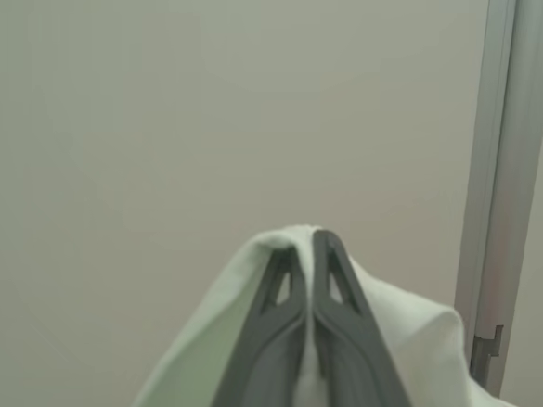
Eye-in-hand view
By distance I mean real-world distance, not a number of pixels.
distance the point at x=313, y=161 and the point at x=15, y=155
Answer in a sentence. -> That's roughly 0.216m.
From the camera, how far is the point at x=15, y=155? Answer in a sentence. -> I'd estimate 0.338m.
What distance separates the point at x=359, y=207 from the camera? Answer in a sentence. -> Its depth is about 0.372m.
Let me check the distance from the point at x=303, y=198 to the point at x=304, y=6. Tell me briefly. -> roughly 0.148m
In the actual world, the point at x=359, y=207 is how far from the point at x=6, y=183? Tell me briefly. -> Around 0.264m, point to point.
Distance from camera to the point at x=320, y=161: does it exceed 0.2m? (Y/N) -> Y
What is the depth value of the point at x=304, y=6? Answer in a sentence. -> It's 0.349m away.
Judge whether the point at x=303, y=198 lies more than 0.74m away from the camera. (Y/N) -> N
